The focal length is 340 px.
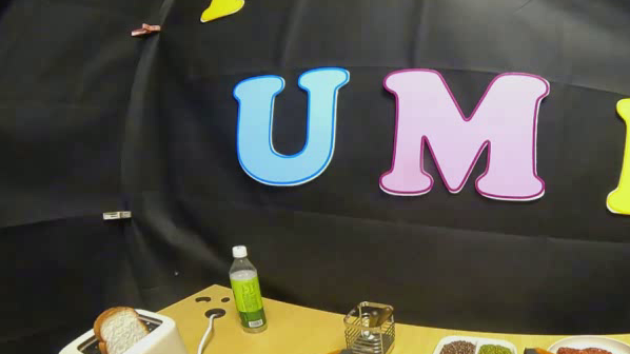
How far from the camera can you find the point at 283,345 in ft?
2.102

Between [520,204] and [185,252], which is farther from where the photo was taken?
[185,252]

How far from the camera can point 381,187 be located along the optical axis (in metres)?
0.763

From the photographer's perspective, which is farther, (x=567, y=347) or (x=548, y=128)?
(x=548, y=128)

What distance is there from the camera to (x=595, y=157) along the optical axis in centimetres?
55.0

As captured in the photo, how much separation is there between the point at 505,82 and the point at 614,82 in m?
0.262

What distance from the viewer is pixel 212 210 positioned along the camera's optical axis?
1.018 meters

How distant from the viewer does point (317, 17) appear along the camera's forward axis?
840mm

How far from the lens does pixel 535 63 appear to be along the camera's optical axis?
1.975 feet

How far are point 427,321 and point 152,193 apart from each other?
3.275 ft

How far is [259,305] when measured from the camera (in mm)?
714

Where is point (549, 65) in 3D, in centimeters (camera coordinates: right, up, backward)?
(47.3, 30.0, -58.9)

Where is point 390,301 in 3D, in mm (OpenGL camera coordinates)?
(167, -343, -767)

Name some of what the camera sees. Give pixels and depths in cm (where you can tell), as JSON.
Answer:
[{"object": "bottle", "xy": [247, 290], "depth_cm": 69.9}, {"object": "glass holder", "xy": [371, 332]}]

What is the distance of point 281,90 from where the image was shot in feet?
2.889

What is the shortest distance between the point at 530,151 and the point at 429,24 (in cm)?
41.0

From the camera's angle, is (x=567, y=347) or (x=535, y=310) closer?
(x=567, y=347)

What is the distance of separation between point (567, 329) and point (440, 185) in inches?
20.12
